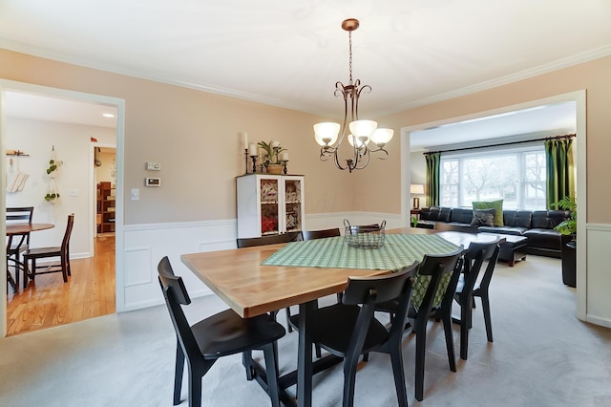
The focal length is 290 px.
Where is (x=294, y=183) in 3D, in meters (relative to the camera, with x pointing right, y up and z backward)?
(-0.13, 0.24, -3.57)

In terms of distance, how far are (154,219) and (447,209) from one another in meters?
6.00

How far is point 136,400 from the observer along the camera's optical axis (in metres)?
1.66

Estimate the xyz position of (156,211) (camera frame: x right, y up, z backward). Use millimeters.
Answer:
(-1550, -84, -3035)

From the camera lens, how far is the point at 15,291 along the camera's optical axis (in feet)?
11.1

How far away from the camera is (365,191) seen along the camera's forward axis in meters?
4.61

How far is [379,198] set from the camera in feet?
14.5

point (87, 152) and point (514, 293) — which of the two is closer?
point (514, 293)

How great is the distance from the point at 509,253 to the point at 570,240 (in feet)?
3.06

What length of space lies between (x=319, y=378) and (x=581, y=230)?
107 inches

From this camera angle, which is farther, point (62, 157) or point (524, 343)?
point (62, 157)

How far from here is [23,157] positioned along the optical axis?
4652mm

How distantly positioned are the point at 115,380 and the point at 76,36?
98.1 inches

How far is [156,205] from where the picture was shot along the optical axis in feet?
9.95

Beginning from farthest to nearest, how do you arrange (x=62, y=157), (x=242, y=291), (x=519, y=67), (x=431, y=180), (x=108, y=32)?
(x=431, y=180) > (x=62, y=157) > (x=519, y=67) > (x=108, y=32) > (x=242, y=291)

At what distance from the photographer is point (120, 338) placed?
2.37m

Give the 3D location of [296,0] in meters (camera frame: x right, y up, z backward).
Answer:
(-0.06, 1.26, -1.81)

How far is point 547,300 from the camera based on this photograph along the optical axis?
311 cm

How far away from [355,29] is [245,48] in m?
0.91

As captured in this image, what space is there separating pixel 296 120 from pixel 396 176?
161cm

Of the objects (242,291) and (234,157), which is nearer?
(242,291)

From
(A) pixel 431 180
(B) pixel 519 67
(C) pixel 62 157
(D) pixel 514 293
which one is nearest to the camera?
(B) pixel 519 67

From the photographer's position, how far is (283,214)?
11.2 ft
